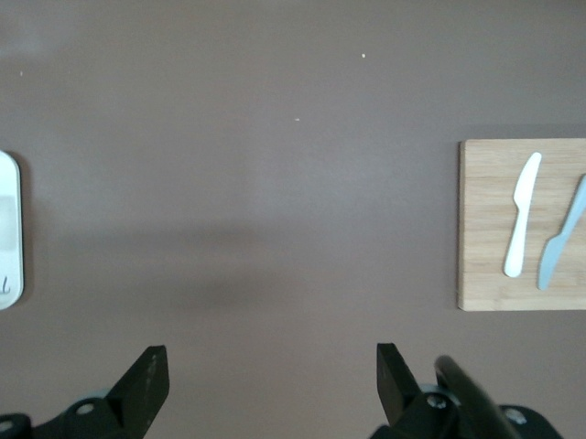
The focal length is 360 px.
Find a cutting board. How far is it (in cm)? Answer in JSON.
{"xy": [491, 164], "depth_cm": 47.9}
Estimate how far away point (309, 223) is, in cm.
49.5
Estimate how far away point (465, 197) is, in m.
0.482
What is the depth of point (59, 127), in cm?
48.5
